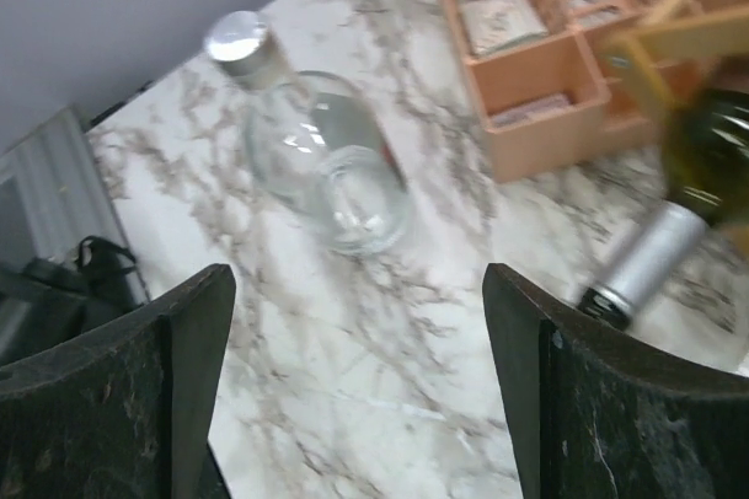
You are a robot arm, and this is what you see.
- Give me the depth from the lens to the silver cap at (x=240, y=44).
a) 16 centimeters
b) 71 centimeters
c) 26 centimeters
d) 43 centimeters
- c) 26 centimeters
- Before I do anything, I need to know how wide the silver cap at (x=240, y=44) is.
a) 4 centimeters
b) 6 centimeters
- a) 4 centimeters
